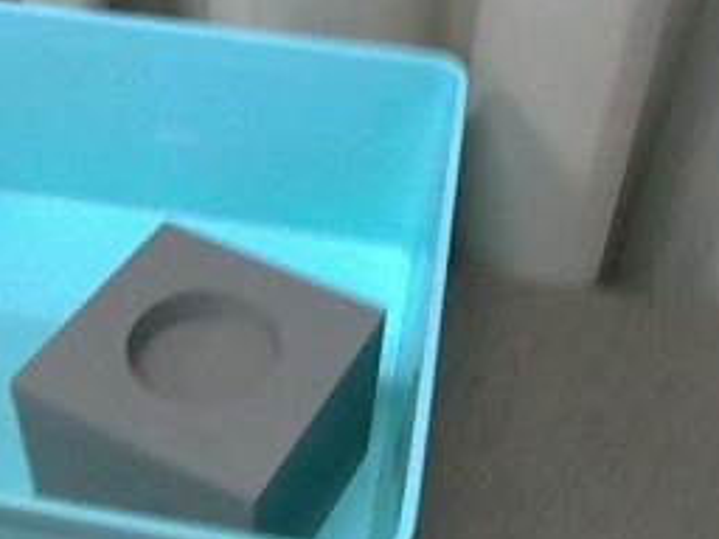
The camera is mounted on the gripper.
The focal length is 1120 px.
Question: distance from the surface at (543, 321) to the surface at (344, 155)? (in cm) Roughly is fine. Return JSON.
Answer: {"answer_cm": 11}

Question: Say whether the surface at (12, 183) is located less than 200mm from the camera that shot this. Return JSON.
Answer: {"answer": false}

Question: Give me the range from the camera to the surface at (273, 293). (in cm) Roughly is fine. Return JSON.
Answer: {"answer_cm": 38}

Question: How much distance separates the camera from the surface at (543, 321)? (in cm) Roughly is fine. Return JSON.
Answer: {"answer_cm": 49}

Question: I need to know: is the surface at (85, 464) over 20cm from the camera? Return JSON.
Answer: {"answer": true}

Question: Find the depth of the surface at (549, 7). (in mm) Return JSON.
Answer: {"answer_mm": 427}

